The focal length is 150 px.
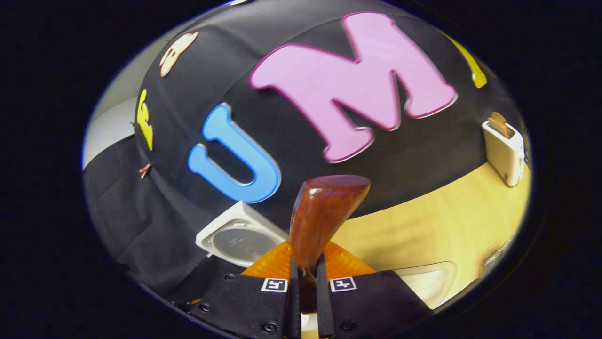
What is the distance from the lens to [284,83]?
0.805ft

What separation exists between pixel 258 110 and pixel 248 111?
2.6 centimetres

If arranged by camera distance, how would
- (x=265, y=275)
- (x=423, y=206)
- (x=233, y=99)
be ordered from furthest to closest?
1. (x=423, y=206)
2. (x=233, y=99)
3. (x=265, y=275)

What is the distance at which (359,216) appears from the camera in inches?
22.13

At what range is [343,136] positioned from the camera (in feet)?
1.009

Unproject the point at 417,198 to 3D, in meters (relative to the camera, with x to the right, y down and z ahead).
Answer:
(0.425, 0.105, 0.431)

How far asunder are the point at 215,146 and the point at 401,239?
64.1 centimetres

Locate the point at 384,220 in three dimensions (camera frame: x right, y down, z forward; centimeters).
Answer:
(30.9, 19.5, 47.9)

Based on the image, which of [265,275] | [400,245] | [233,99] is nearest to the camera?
[265,275]

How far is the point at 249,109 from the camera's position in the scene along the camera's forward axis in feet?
0.968

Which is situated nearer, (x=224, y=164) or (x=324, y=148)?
(x=324, y=148)

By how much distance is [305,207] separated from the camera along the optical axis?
0.229 feet

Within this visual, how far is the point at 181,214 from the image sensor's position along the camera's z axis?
0.693 m

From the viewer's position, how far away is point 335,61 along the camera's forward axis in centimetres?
20.0

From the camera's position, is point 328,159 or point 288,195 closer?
point 328,159

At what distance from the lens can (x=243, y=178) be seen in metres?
0.427

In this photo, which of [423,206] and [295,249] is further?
[423,206]

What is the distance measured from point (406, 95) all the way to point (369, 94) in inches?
3.42

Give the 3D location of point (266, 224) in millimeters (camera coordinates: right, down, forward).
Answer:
(-84, 135, 328)

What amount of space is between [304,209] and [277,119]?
0.284m

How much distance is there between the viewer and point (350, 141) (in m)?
0.314

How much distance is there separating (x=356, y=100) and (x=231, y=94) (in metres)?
0.274

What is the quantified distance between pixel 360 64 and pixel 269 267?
0.347 m
